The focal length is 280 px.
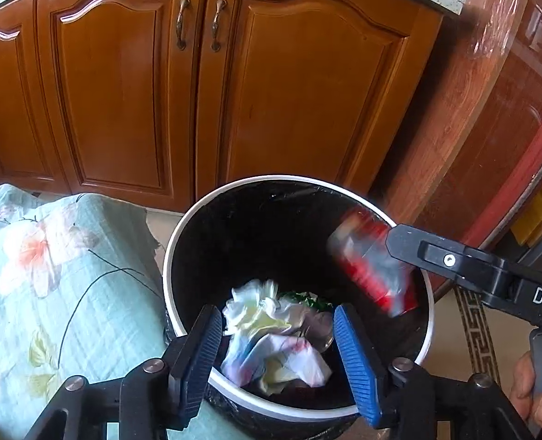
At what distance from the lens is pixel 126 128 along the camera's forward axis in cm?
59.9

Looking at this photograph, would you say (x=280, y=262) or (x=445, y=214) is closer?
(x=280, y=262)

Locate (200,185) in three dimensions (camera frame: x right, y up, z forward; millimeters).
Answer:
(-182, 91, 718)

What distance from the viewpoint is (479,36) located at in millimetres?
362

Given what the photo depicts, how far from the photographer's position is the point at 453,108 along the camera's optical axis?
47.5 cm

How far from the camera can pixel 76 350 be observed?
13.3 cm

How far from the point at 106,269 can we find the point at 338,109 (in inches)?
20.76

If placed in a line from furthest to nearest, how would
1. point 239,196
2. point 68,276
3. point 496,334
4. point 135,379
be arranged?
point 496,334, point 239,196, point 68,276, point 135,379

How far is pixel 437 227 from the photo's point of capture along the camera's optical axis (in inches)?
20.81

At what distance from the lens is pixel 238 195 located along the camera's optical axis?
0.760ft

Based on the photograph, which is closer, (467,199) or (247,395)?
(247,395)

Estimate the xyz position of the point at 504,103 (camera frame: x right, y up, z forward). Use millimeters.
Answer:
(420, 224, 355)

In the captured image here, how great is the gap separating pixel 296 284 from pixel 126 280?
0.176 meters

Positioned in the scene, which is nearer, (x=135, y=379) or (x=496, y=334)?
(x=135, y=379)

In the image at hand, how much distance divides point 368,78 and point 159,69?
0.426 metres

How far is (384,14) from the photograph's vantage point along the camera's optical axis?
394mm

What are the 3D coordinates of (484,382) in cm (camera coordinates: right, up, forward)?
(6.4, -4.7, 5.7)

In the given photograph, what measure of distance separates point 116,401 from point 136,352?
0.305 ft

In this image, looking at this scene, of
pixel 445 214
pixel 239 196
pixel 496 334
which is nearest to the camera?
pixel 239 196

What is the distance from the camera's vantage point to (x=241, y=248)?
25.2 centimetres

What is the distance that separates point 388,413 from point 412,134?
0.710 meters

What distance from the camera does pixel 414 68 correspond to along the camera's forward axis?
463mm

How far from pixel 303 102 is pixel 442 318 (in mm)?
774
